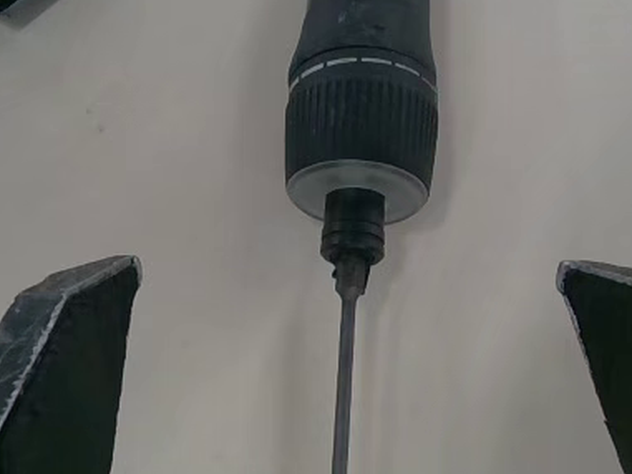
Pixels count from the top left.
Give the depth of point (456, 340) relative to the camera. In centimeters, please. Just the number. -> 14.5
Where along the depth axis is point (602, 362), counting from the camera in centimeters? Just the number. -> 9.2
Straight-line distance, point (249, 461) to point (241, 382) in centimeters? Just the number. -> 1.6
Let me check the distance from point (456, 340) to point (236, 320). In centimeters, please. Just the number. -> 5.0
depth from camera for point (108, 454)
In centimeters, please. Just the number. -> 8.7
